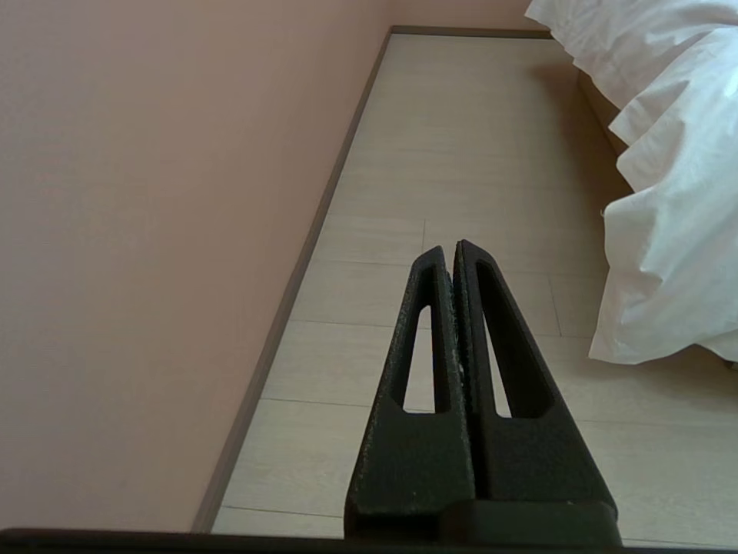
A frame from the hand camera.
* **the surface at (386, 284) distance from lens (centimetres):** 110.2
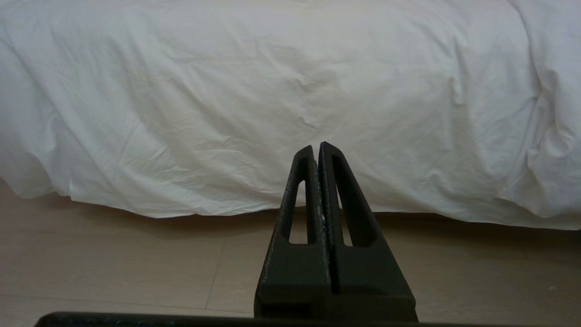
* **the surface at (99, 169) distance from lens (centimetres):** 63.2
